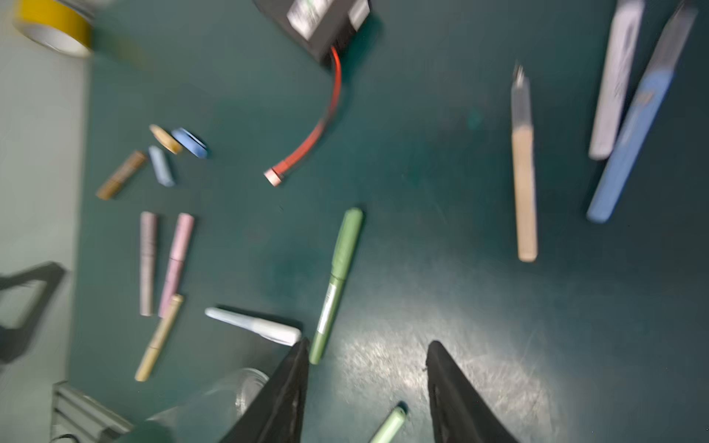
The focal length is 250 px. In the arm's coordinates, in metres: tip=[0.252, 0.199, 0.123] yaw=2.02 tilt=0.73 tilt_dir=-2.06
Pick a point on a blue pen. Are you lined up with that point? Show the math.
Blue pen: pixel (656, 80)
Spot straight below the gripper: (432, 297)
Gap right in the image: about 0.129 m
Gap up in the image: about 0.123 m
Image right, in the arm's axes = (cos(yaw), sin(yaw)) = (cos(2.02), sin(2.02)) = (-0.434, 0.901)
Image up, in the arm's axes = (-sin(yaw), cos(yaw)) = (-0.901, -0.434)
Move = gap right * image right + gap up * image up = 0.129 * (-0.434, 0.901) + 0.123 * (-0.901, -0.434) = (-0.167, 0.063) m
New position = tip + move = (0.252, 0.199) + (-0.167, 0.063) = (0.085, 0.262) m
Length of the move = sqrt((-0.167)^2 + 0.063^2) = 0.178 m
Lined up (within 0.02 m)? 0.178 >= 0.02, so no
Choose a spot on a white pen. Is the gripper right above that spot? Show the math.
White pen: pixel (284, 334)
Spot straight below the gripper: (432, 297)
Gap right in the image: about -0.138 m
Gap up in the image: about -0.043 m
Image right, in the arm's axes = (cos(yaw), sin(yaw)) = (cos(2.02), sin(2.02)) = (-0.434, 0.901)
Image up, in the arm's axes = (-sin(yaw), cos(yaw)) = (-0.901, -0.434)
Move = gap right * image right + gap up * image up = -0.138 * (-0.434, 0.901) + (-0.043) * (-0.901, -0.434) = (0.099, -0.106) m
New position = tip + move = (0.252, 0.199) + (0.099, -0.106) = (0.351, 0.093) m
Length of the move = sqrt(0.099^2 + (-0.106)^2) = 0.145 m
Lined up (within 0.02 m)? 0.145 >= 0.02, so no
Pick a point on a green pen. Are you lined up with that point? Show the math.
Green pen: pixel (350, 226)
Spot straight below the gripper: (432, 297)
Gap right in the image: about -0.064 m
Gap up in the image: about 0.052 m
Image right, in the arm's axes = (cos(yaw), sin(yaw)) = (cos(2.02), sin(2.02)) = (-0.434, 0.901)
Image up, in the arm's axes = (-sin(yaw), cos(yaw)) = (-0.901, -0.434)
Move = gap right * image right + gap up * image up = -0.064 * (-0.434, 0.901) + 0.052 * (-0.901, -0.434) = (-0.019, -0.080) m
New position = tip + move = (0.252, 0.199) + (-0.019, -0.080) = (0.233, 0.119) m
Length of the move = sqrt((-0.019)^2 + (-0.080)^2) = 0.082 m
Lined up (within 0.02 m)? 0.082 >= 0.02, so no
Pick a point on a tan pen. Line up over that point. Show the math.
Tan pen: pixel (156, 343)
Spot straight below the gripper: (432, 297)
Gap right in the image: about -0.366 m
Gap up in the image: about -0.088 m
Image right, in the arm's axes = (cos(yaw), sin(yaw)) = (cos(2.02), sin(2.02)) = (-0.434, 0.901)
Image up, in the arm's axes = (-sin(yaw), cos(yaw)) = (-0.901, -0.434)
Move = gap right * image right + gap up * image up = -0.366 * (-0.434, 0.901) + (-0.088) * (-0.901, -0.434) = (0.238, -0.292) m
New position = tip + move = (0.252, 0.199) + (0.238, -0.292) = (0.490, -0.093) m
Length of the move = sqrt(0.238^2 + (-0.292)^2) = 0.377 m
Lined up to begin with (within 0.02 m)? 0.377 >= 0.02, so no
